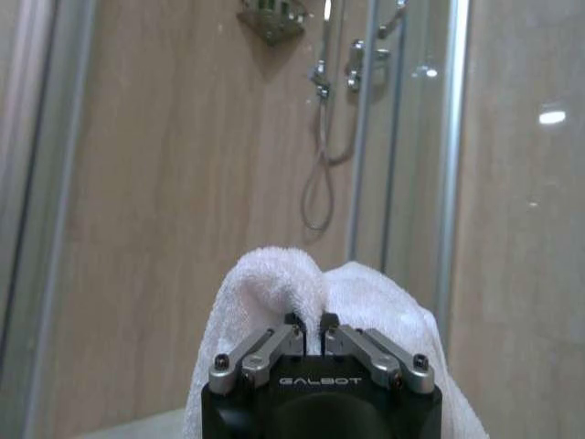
(1) Say which is more distant from the camera: the surface at x=415, y=215 or the towel at x=274, y=283.
Solution: the surface at x=415, y=215
(2) Identify the one closer to the camera: the surface at x=275, y=28 or the surface at x=547, y=138.
Solution: the surface at x=547, y=138
(3) How far off is the surface at x=316, y=285 from whoever took this picture?
Solution: 214 mm
(4) Could you estimate how far the surface at x=224, y=229 is from the camera?
Solution: 1066 mm
(5) Is the surface at x=560, y=296 nearer the camera than the surface at x=322, y=84 is?
Solution: yes
